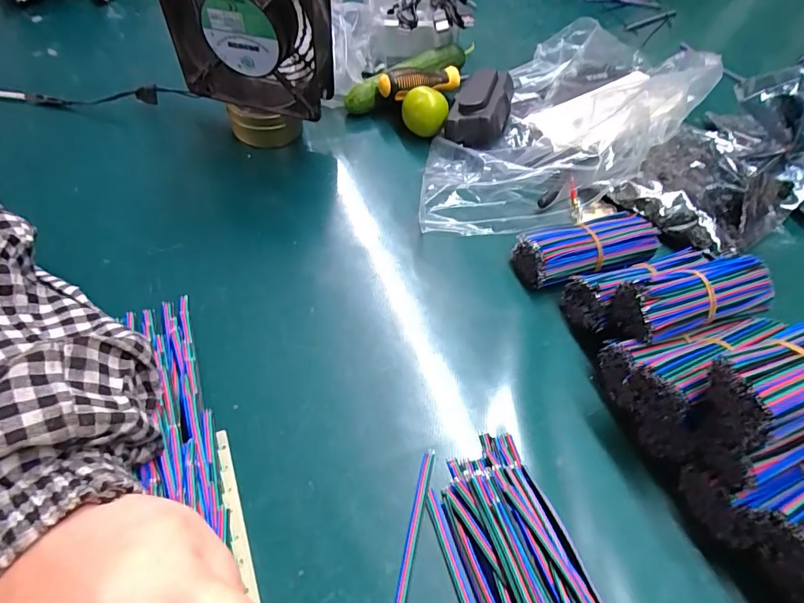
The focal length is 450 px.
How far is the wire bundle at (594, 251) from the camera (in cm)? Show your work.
Edge pixels: (512, 267), (656, 228)
Actual span ≈ 11.6 cm
Span in the image = √((656 − 512)² + (267 − 228)²) = 149 px
Distance = focal length × actual span ÷ span in the image = 450 × 11.6 ÷ 149 = 35.0 cm
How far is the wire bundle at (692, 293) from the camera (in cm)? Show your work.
Edge pixels: (611, 321), (769, 276)
Actual span ≈ 10.6 cm
Span in the image = √((769 − 611)² + (321 − 276)²) = 164 px
Distance = focal length × actual span ÷ span in the image = 450 × 10.6 ÷ 164 = 29.1 cm
